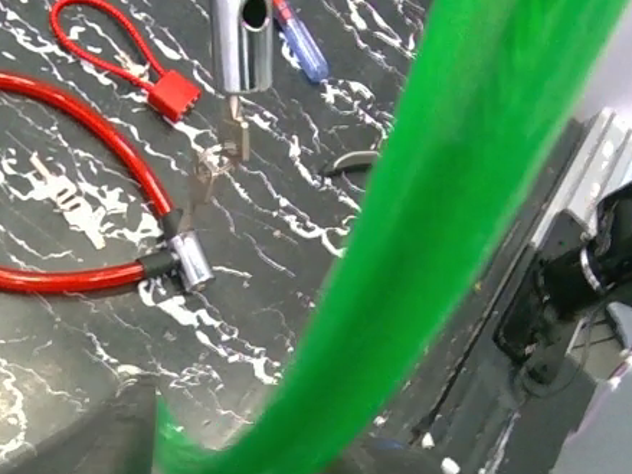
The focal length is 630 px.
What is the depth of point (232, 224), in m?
0.506
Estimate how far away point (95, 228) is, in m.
0.460
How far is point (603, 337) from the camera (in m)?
0.620
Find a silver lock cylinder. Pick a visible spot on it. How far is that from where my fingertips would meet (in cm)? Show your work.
Where the fingertips would meet: at (229, 391), depth ≈ 14.9 cm
Silver lock cylinder: at (231, 9), depth ≈ 21.4 cm
Ahead = object depth - fingertip depth = 21.4 - 14.9 = 6.5 cm
Right of the fingertips ≈ 0.0 cm
Down from the fingertips ≈ -12.4 cm
Total distance = √(ahead² + right² + down²) = √(6.5² + 0.0² + (-12.4)²) = 14.0 cm
